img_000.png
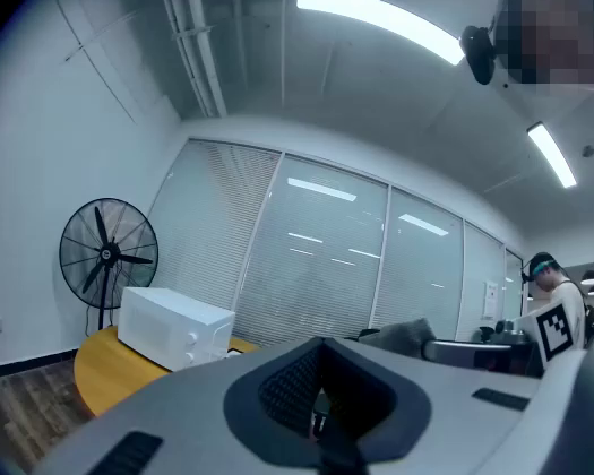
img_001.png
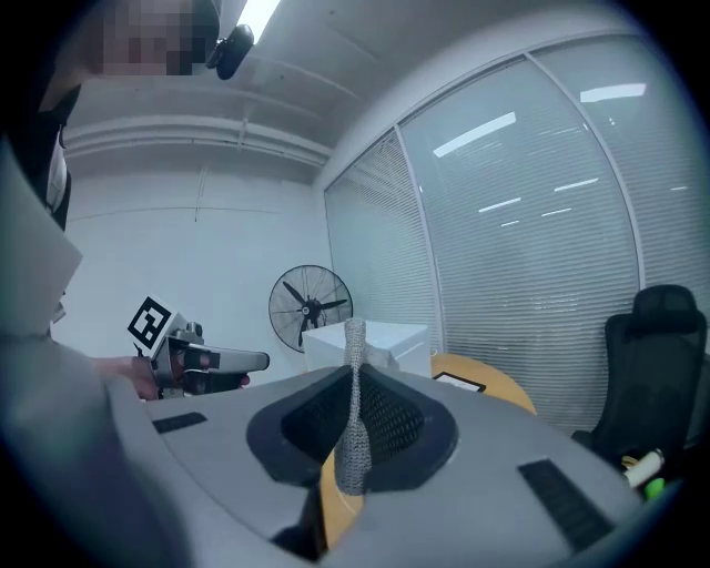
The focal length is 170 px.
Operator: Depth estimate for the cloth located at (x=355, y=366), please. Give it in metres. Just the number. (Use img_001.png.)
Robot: 0.10
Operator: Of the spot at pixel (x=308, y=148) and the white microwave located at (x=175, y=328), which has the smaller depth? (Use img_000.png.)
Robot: white microwave located at (x=175, y=328)
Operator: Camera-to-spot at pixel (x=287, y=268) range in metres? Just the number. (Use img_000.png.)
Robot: 1.30
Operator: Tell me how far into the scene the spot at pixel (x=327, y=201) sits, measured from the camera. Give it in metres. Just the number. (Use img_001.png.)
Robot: 1.78
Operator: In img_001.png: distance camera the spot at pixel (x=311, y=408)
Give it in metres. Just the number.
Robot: 0.06
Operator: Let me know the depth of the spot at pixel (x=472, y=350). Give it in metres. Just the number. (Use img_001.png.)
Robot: 0.80
